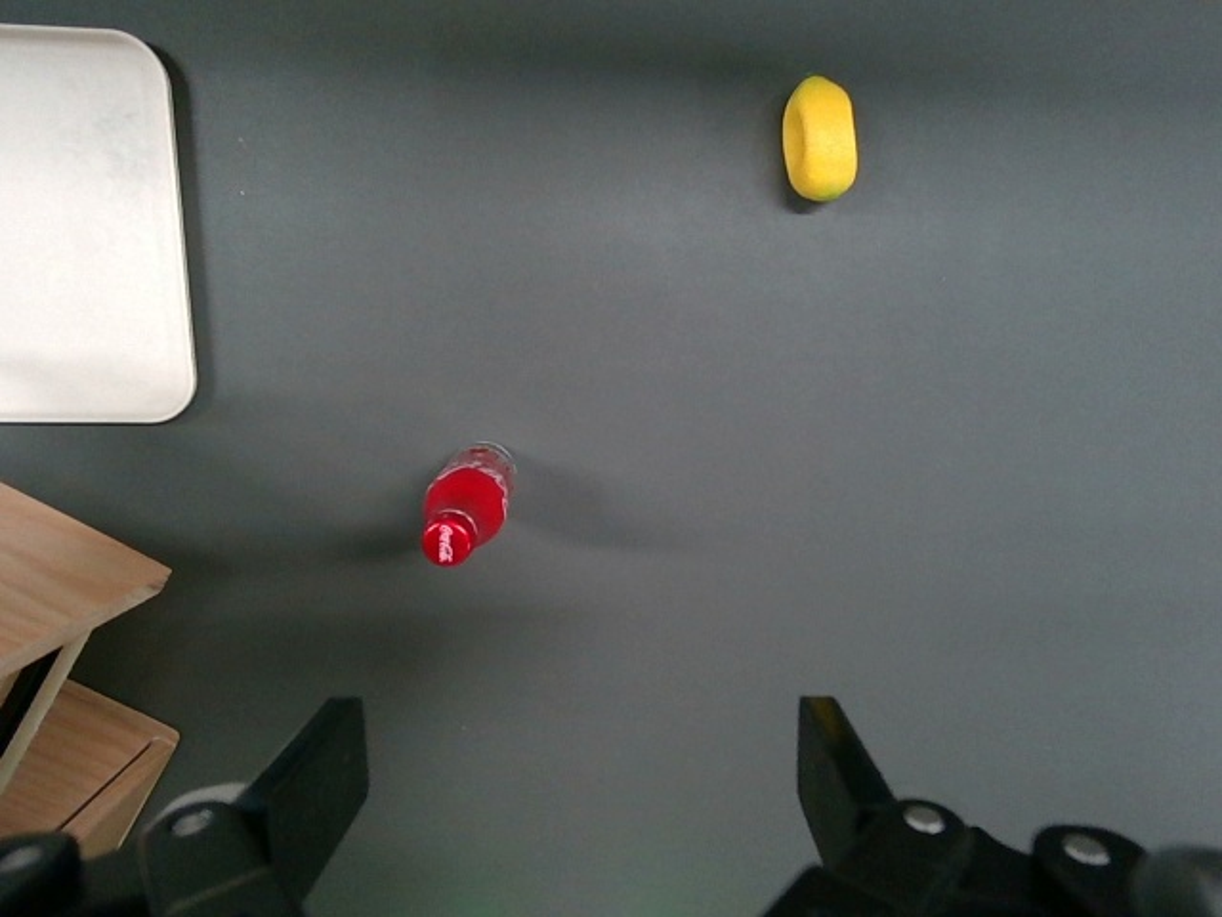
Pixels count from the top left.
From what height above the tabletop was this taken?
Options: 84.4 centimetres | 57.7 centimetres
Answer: 57.7 centimetres
